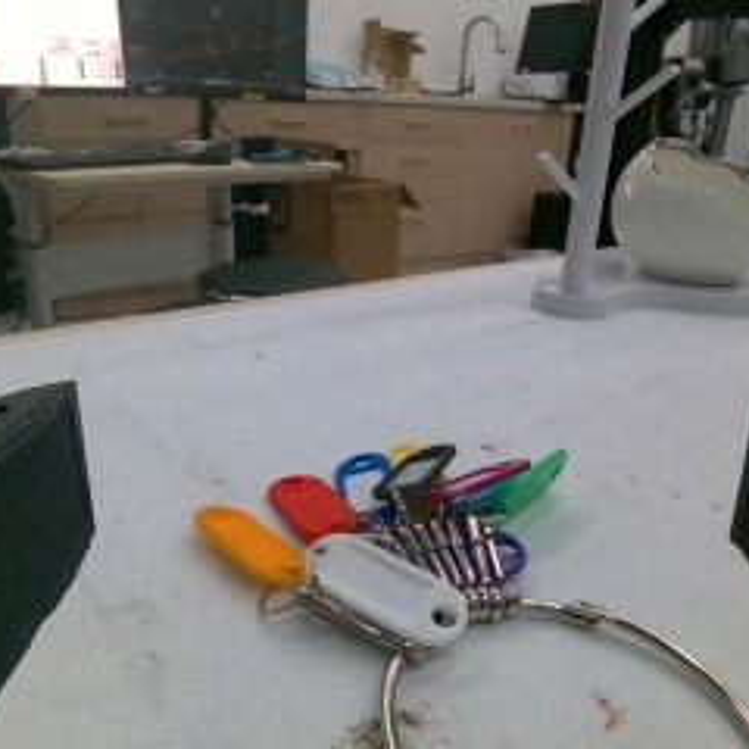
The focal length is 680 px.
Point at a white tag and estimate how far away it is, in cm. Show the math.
Position in the image: (372, 582)
Edges: (311, 552), (464, 629)
Size in pixels = √((464 − 311)² + (629 − 552)²) = 171 px
Physical size ≈ 4.8 cm
Depth = focal length × physical size ÷ size in pixels = 680 × 4.8 ÷ 171 = 19.1 cm
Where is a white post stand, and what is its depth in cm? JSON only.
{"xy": [603, 285], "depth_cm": 53.3}
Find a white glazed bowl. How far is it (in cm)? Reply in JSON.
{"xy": [703, 220], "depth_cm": 50.1}
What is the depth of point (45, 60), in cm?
157.8
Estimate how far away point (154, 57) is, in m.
1.76
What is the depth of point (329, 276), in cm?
136.7
